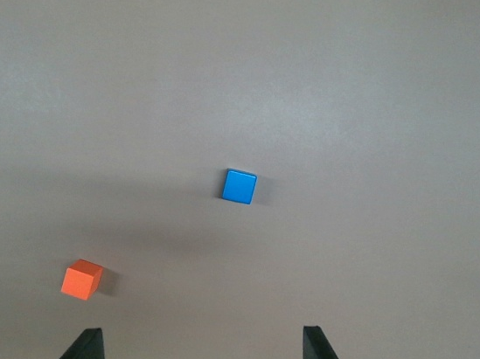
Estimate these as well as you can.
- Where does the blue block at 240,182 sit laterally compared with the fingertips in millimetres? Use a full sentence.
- The side offset from the fingertips to the blue block at 240,182 works out to 38 millimetres right.
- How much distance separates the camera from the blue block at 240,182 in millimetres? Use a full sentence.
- In camera coordinates, the blue block at 240,182 has a depth of 571 millimetres.
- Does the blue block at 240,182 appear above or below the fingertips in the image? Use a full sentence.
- The blue block at 240,182 appears above the fingertips in the image.
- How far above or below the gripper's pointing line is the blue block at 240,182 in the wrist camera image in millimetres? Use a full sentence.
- The gripper's vertical error to the blue block at 240,182, expressed in its own frame, is 58 millimetres up.
